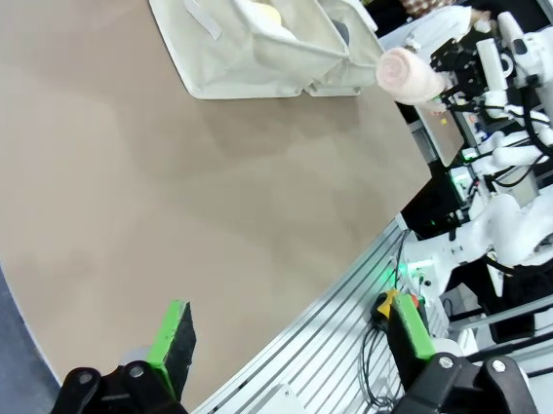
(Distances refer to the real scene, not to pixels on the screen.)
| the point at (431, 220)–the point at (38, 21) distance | 84.4 inches |
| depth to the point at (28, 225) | 10.2 inches |
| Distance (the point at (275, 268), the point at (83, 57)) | 14.2 inches |
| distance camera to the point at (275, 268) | 17.9 inches |
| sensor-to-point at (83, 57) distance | 13.9 inches |
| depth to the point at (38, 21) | 12.4 inches |
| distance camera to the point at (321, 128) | 26.9 inches |
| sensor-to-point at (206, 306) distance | 14.3 inches |
